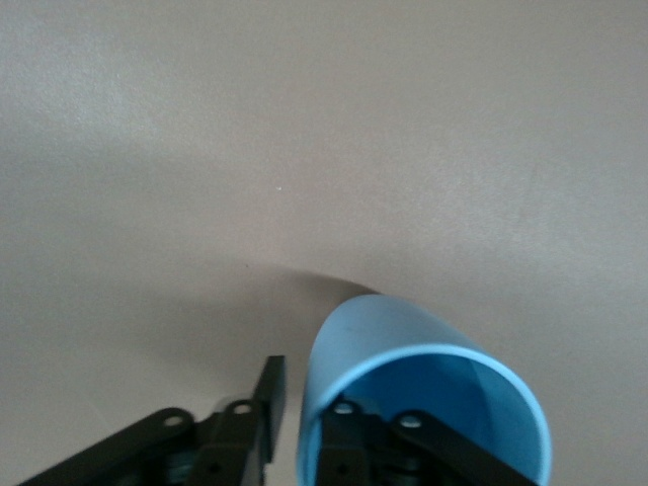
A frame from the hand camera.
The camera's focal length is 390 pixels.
> So how far away from us is the point at <307, 275> in this picture?
Roughly 20.5 cm from the viewpoint.
> Let me know the depth of the point at <224, 203>.
19.7 cm.
> Please verify whether the lens is less than 29 cm from the point at <509, 57>.
yes
